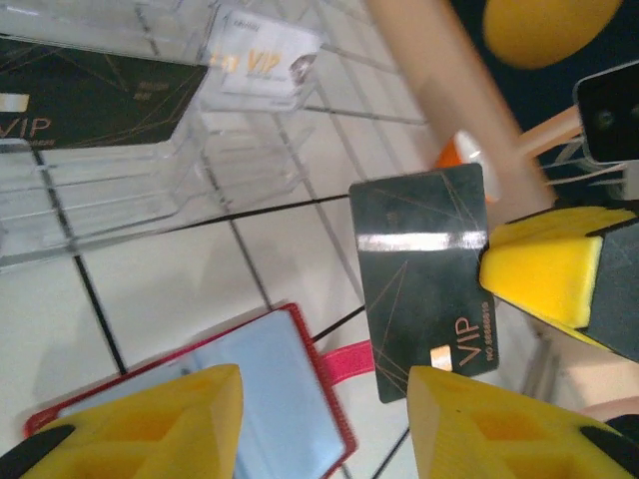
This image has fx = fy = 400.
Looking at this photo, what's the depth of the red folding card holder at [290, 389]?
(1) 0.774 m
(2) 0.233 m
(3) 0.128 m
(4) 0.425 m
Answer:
(2)
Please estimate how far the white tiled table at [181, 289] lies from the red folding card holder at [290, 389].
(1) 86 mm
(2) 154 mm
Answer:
(1)
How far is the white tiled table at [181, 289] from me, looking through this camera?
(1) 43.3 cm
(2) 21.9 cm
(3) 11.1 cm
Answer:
(2)
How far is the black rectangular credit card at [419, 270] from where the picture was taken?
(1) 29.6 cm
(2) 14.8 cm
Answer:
(2)
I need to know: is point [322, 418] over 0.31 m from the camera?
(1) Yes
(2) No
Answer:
(2)
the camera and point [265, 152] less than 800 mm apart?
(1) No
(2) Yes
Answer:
(2)
